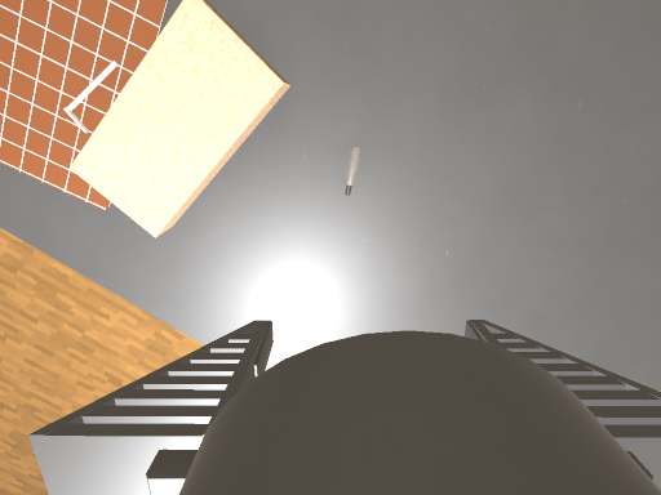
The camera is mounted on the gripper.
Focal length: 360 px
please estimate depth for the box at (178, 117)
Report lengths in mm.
320 millimeters
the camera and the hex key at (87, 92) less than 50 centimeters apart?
yes
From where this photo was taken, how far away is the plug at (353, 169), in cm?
35.7 centimeters
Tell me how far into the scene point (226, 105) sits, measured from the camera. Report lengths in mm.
315 millimeters
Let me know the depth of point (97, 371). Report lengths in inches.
51.4 inches
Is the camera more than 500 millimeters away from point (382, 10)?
no
